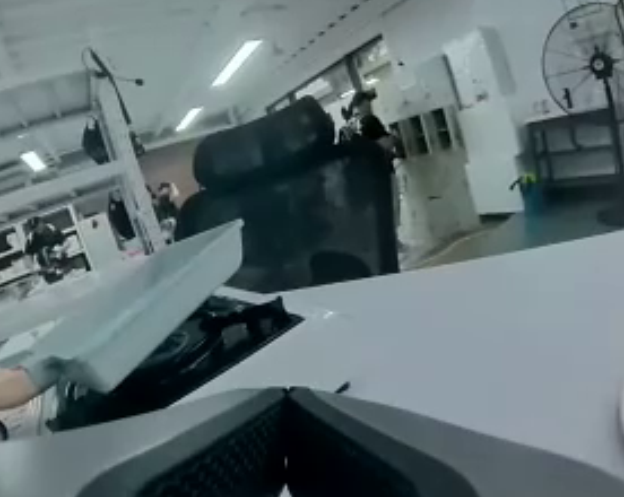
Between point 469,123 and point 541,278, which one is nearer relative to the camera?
point 541,278

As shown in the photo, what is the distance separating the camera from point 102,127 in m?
1.53

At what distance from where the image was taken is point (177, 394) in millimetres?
224

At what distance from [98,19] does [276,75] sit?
8.811 ft

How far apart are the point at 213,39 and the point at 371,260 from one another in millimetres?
3287

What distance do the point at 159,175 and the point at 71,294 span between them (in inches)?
141.25

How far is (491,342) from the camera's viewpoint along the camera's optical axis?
29.7cm

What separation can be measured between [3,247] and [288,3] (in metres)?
5.63

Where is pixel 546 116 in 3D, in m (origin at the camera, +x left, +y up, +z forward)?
(-2.079, 1.127, 2.562)

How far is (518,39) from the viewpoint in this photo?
2.49m

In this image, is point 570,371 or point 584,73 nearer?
point 570,371

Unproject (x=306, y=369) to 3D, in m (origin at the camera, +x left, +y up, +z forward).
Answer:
(0.004, -0.101, 0.279)

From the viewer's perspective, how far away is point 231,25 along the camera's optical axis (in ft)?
9.00

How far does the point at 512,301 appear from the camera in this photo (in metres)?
0.35

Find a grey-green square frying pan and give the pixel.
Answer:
[120, 303]

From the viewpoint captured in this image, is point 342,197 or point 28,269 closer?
point 342,197

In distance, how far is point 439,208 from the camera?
3442 mm

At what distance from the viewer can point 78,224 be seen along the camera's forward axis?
497.4cm
